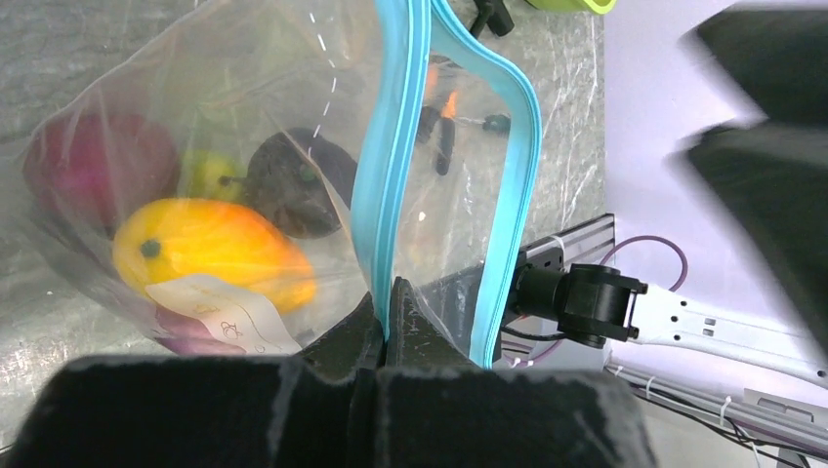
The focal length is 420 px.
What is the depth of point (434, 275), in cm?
43.9
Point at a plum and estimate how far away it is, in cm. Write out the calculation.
Location: (102, 168)
Endpoints: (101, 116), (101, 226)
Apparent size = 226 - 116 = 110 px
Real size ~ 6.3 cm
Distance = focal length * real size / apparent size = 420 * 6.3 / 110 = 24.1 cm
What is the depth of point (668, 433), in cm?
73.0
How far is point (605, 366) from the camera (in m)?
0.770
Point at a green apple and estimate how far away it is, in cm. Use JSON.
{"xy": [214, 171], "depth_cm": 26.0}
